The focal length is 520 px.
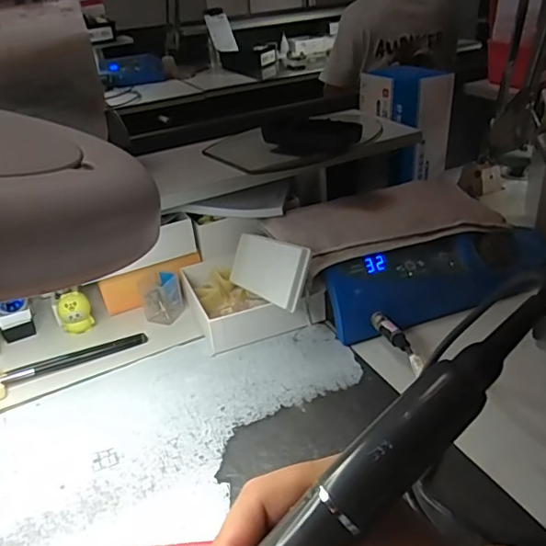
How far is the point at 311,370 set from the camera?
19.23 inches

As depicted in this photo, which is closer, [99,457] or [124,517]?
[124,517]

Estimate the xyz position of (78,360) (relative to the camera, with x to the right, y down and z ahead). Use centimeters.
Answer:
(-19.6, 8.9, 52.7)

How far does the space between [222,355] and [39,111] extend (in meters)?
0.335

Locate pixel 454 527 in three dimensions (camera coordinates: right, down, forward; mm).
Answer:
(113, 159, 327)

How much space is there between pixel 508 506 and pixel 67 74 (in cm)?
57.0

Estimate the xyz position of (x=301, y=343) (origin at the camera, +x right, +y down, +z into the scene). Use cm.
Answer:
(2.9, 7.1, 52.7)

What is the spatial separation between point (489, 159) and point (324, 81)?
1069 mm

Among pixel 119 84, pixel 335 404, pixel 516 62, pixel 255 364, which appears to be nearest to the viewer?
pixel 335 404

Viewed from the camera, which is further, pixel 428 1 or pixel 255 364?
pixel 428 1

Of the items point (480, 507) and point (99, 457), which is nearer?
point (480, 507)

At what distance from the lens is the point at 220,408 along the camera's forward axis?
0.455 meters

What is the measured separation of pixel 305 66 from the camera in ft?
6.365

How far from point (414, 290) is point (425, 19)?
131.3 centimetres

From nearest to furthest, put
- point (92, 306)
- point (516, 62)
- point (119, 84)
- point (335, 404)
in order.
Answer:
point (335, 404) < point (92, 306) < point (516, 62) < point (119, 84)

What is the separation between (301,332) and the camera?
541 millimetres

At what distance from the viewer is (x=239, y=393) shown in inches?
18.43

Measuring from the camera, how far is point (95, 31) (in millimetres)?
1912

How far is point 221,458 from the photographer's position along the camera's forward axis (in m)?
0.409

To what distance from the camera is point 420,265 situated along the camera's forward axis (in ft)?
1.749

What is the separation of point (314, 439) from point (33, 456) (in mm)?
230

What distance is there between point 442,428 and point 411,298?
12.92 inches

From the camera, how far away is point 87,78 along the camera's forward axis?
1.863 ft
